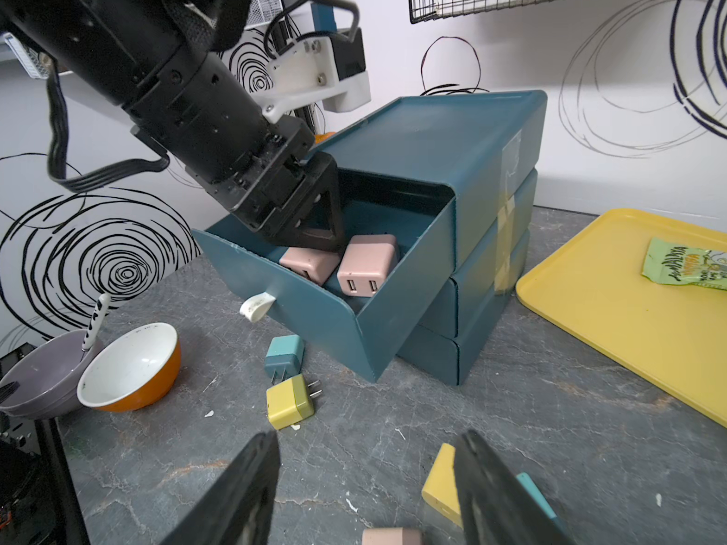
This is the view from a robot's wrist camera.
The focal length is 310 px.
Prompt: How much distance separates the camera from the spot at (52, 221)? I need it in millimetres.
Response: Approximately 550 millimetres.

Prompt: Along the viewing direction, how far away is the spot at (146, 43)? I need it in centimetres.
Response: The camera is 14.2 centimetres from the spot at (146, 43).

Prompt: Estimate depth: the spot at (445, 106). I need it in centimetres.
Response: About 34.5 centimetres.

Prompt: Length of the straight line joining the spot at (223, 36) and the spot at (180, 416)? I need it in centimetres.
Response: ~39.2 centimetres

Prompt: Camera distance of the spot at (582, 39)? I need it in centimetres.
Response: Around 44.6 centimetres.

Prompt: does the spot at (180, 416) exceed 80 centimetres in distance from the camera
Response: No.

